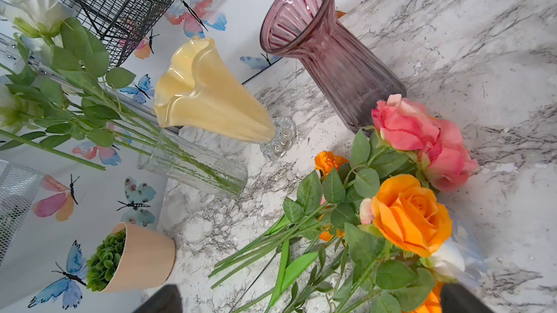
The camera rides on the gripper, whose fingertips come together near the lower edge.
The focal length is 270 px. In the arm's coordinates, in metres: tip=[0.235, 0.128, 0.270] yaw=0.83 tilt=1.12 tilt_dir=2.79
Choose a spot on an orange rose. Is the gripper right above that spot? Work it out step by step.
Orange rose: at (413, 221)
Spot straight below the gripper: (465, 312)
Error right in the picture ~ -0.004 m
Error up in the picture ~ 0.064 m
Picture right, in the arm's axes = (cos(yaw), sin(yaw)) = (cos(0.83), sin(0.83)) = (0.675, 0.738)
Picture up, in the arm's axes = (-sin(yaw), cos(yaw)) = (-0.738, 0.675)
Move = error right * picture right + error up * picture up = -0.004 * (0.675, 0.738) + 0.064 * (-0.738, 0.675) = (-0.050, 0.040) m
Goal = tip + move = (0.235, 0.128) + (-0.050, 0.040) = (0.185, 0.168) m
Distance to move = sqrt((-0.050)**2 + 0.040**2) = 0.064 m
Lined up (within 0.02 m)? 0.064 >= 0.02, so no
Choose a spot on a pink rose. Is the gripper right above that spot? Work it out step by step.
Pink rose: at (405, 125)
Spot straight below the gripper: (465, 312)
Error right in the picture ~ 0.001 m
Error up in the picture ~ 0.163 m
Picture right, in the arm's axes = (cos(yaw), sin(yaw)) = (cos(0.83), sin(0.83)) = (0.675, 0.738)
Picture up, in the arm's axes = (-sin(yaw), cos(yaw)) = (-0.738, 0.675)
Move = error right * picture right + error up * picture up = 0.001 * (0.675, 0.738) + 0.163 * (-0.738, 0.675) = (-0.120, 0.111) m
Goal = tip + move = (0.235, 0.128) + (-0.120, 0.111) = (0.115, 0.239) m
Distance to move = sqrt((-0.120)**2 + 0.111**2) = 0.163 m
Lined up (within 0.02 m)? 0.163 >= 0.02, so no
